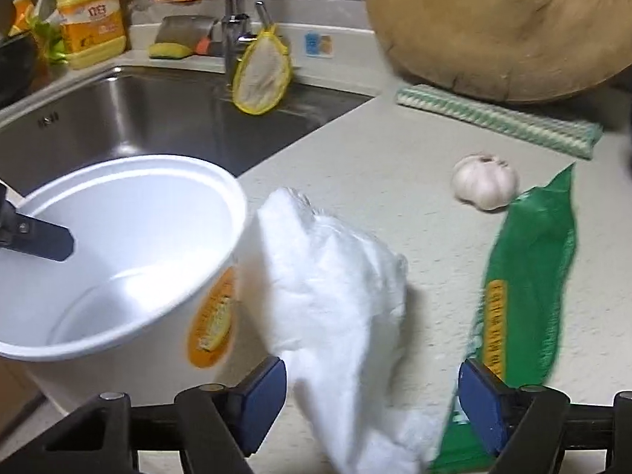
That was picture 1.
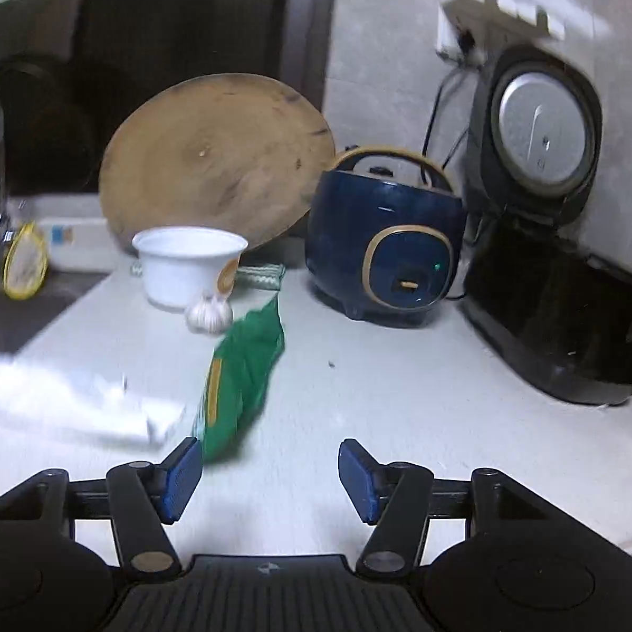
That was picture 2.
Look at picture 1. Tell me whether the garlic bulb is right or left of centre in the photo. right
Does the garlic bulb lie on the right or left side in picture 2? left
